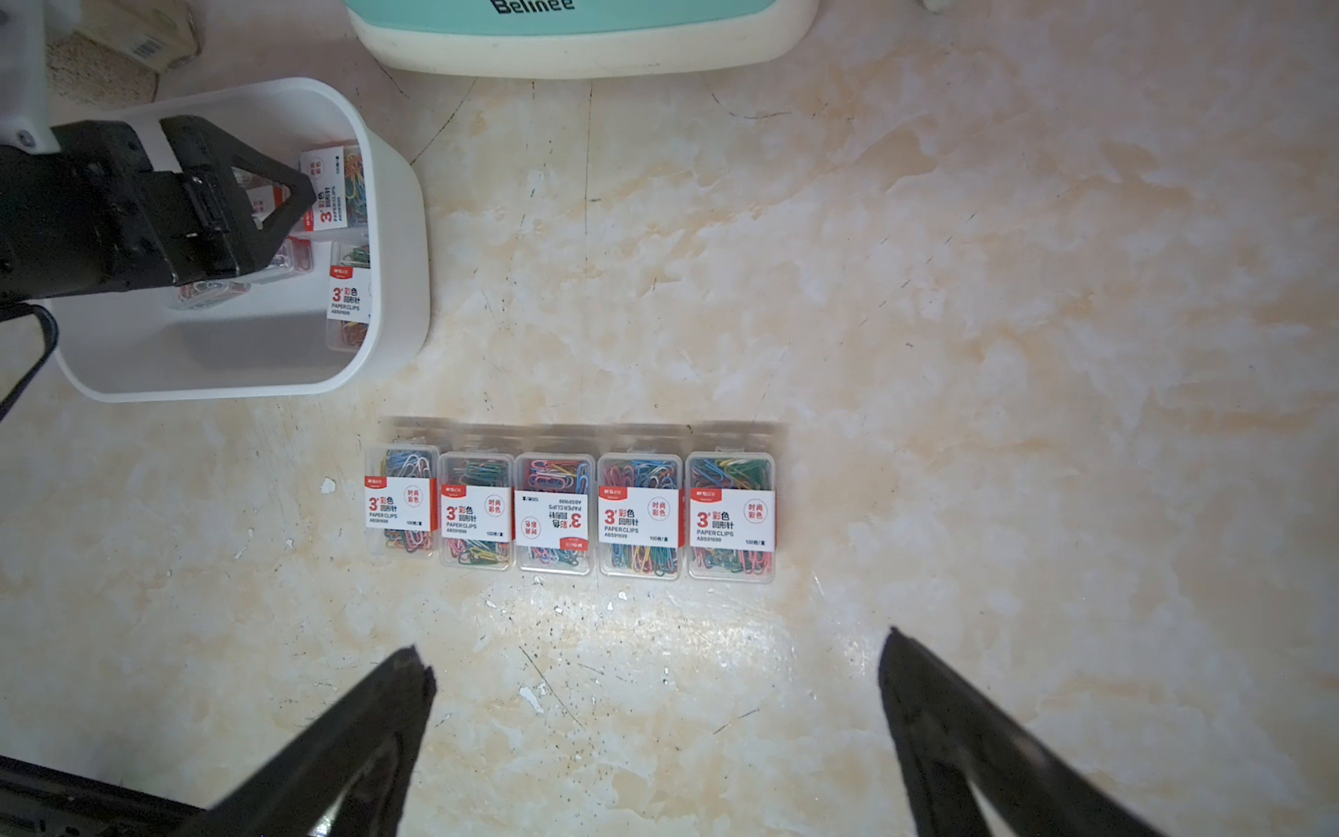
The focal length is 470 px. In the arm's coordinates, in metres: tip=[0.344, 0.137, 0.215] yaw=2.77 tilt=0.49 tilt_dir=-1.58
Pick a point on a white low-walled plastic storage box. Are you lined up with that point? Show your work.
White low-walled plastic storage box: pixel (137, 350)
Going straight down, the gripper lands at: (714, 495)
Gap right in the picture: about -0.407 m
Gap up in the picture: about 0.082 m
Picture right, in the arm's axes = (cos(yaw), sin(yaw)) = (cos(2.77), sin(2.77)) = (-0.932, 0.363)
Picture up, in the arm's axes = (-sin(yaw), cos(yaw)) = (-0.363, -0.932)
Move = gap right * picture right + gap up * picture up = -0.407 * (-0.932, 0.363) + 0.082 * (-0.363, -0.932) = (0.350, -0.224) m
Goal = tip + move = (0.344, 0.137) + (0.350, -0.224) = (0.694, -0.087) m
Length of the move = sqrt(0.350^2 + (-0.224)^2) = 0.416 m
Lined up (within 0.02 m)? 0.416 >= 0.02, so no
